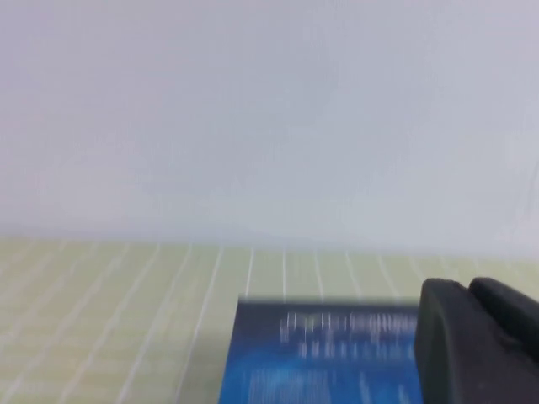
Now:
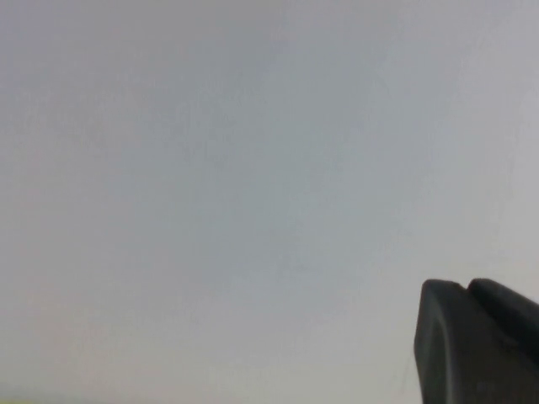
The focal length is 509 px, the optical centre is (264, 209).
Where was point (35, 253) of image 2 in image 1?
[162, 111]
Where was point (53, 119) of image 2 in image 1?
out of view
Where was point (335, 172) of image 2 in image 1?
out of view
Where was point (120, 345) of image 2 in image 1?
[247, 188]
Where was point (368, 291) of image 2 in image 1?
[485, 112]
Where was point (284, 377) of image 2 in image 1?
[401, 206]
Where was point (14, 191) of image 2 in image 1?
[134, 54]
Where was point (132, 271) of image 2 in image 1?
[248, 119]
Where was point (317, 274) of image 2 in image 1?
[429, 101]
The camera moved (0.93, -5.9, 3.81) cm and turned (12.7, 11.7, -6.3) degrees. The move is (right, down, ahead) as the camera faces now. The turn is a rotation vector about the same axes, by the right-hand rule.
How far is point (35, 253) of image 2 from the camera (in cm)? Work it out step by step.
In image 1: (162, 111)
Lens distortion: small
With the camera's turn undone = (162, 111) rotated by (-12.7, -11.7, 6.3) degrees = (57, 206)
Shift in y = 206 - 253 = -47 px
Pixels from centre = 206 - 209 = -3 px
Depth = (focal length * move down - pixels from centre * move ahead) / shift = (509 * (-5.9) - (-3) * 3.81) / (-47) = (-3003.1 - (-11.43)) / (-47) = -2991.67 / (-47) = 63.7 cm
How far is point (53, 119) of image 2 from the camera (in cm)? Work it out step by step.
In image 1: out of view, so can't triangulate
Estimated depth ~ 60.1 cm
